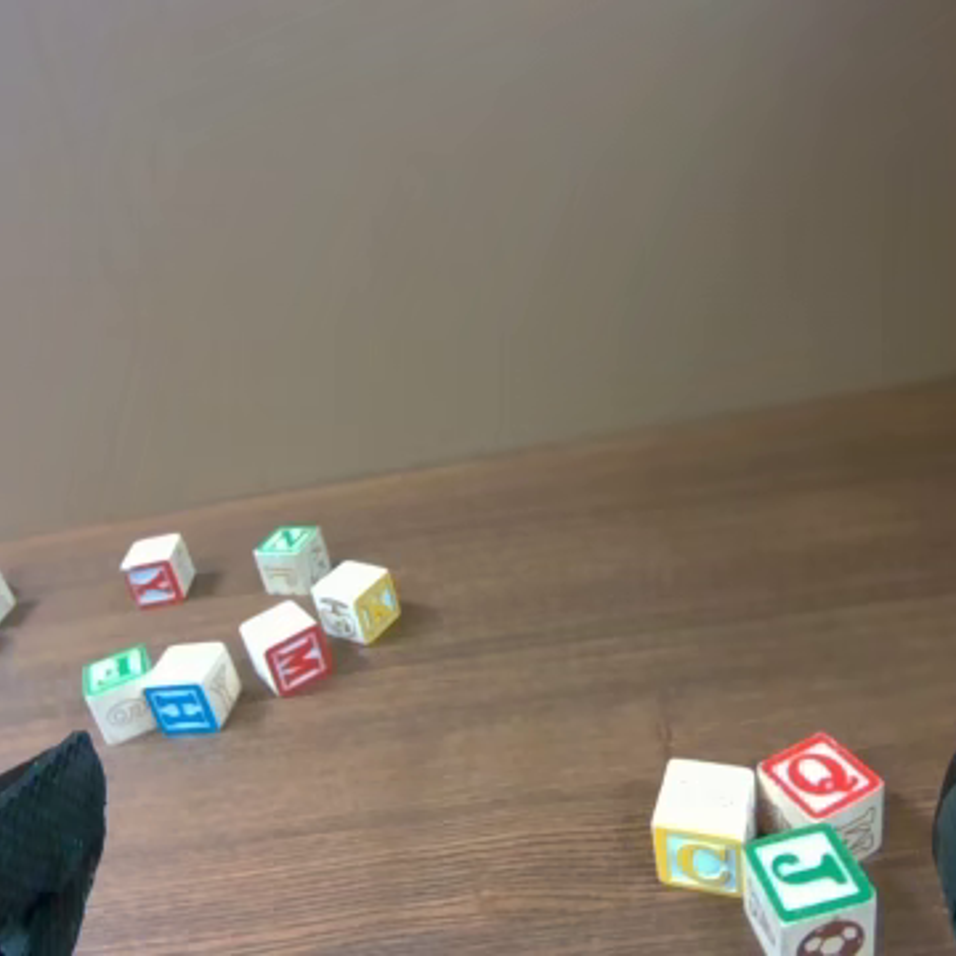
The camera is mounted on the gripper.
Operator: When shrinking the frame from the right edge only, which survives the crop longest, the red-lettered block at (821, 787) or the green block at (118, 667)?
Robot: the green block
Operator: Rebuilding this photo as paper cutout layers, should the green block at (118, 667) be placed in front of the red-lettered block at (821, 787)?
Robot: no
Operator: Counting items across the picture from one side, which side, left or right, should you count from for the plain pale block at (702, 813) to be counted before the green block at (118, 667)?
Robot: right
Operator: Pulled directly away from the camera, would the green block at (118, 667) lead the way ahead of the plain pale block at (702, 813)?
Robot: yes
